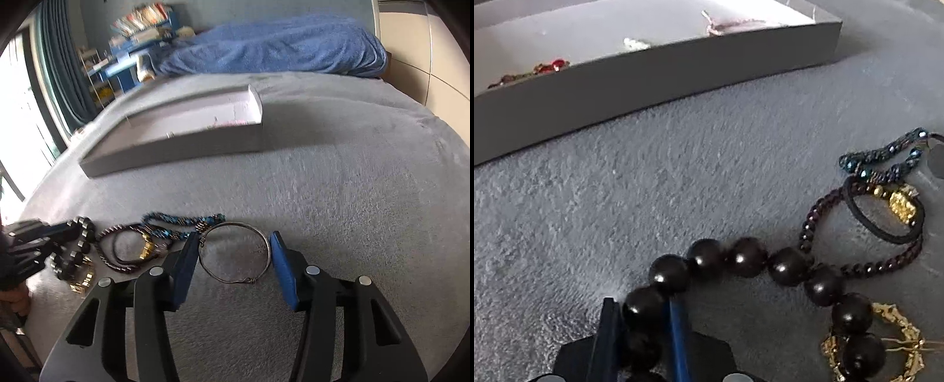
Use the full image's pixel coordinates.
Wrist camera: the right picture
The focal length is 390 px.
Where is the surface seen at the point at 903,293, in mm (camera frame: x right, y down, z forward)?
(81, 40, 142)

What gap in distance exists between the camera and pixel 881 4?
531mm

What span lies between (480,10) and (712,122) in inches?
8.84

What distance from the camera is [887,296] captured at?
0.140m

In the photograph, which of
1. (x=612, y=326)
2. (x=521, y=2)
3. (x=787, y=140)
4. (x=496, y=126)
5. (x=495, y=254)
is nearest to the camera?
(x=612, y=326)

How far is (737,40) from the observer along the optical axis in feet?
0.689

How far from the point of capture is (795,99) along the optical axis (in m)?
0.239

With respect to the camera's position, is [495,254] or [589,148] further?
[589,148]

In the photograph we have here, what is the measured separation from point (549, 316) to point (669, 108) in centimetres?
13.0

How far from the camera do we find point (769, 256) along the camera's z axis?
0.146m

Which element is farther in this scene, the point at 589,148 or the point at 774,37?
the point at 774,37

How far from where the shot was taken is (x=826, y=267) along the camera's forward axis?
0.435ft

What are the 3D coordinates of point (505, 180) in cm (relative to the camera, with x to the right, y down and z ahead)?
(-8.7, -0.5, 15.2)

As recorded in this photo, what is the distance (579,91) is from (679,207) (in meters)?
0.070

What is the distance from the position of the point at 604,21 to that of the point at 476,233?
222 millimetres

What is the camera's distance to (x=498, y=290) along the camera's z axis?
117 millimetres

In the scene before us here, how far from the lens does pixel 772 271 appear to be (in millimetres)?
136

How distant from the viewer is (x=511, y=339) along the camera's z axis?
0.105m

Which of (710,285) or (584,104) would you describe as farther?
(584,104)

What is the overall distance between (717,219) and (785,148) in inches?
2.58

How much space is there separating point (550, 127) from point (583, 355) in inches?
4.66

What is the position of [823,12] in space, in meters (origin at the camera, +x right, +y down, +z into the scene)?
(0.096, -0.143, 0.284)

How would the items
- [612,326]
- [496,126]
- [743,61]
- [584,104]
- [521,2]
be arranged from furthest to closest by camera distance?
1. [521,2]
2. [743,61]
3. [584,104]
4. [496,126]
5. [612,326]
